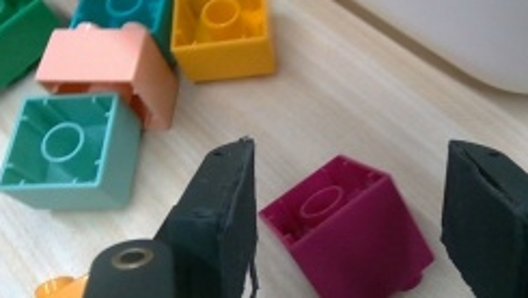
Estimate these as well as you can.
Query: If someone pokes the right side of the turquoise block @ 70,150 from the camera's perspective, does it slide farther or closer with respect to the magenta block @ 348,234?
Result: farther
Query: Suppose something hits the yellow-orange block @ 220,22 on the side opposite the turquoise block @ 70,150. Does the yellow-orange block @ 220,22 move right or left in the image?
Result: left
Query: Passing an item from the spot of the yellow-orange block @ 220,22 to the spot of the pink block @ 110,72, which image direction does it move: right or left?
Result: left
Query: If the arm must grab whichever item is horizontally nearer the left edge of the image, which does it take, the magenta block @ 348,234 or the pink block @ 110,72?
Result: the pink block
